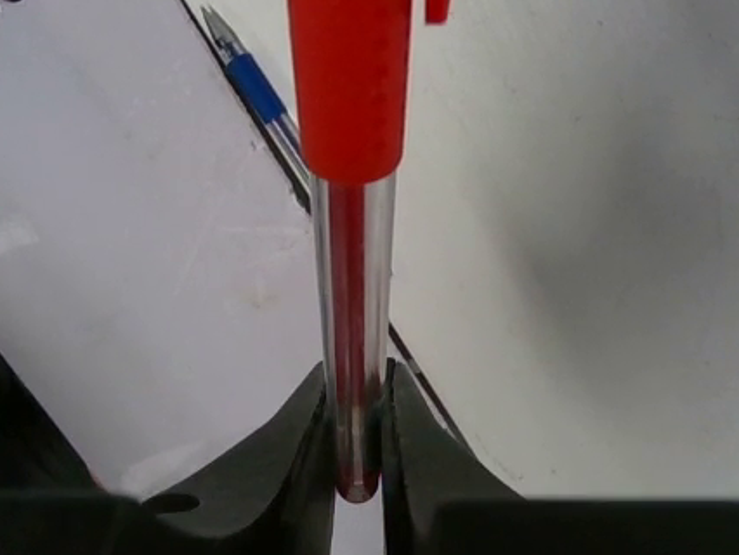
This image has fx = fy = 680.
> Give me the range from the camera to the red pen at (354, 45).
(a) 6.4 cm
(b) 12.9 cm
(a)
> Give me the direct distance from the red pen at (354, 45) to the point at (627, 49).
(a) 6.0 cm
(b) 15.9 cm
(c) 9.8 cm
(b)
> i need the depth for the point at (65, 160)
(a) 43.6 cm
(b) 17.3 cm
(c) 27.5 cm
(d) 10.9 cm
(a)
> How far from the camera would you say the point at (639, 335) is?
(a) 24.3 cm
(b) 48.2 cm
(a)
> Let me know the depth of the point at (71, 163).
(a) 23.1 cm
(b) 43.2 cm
(b)
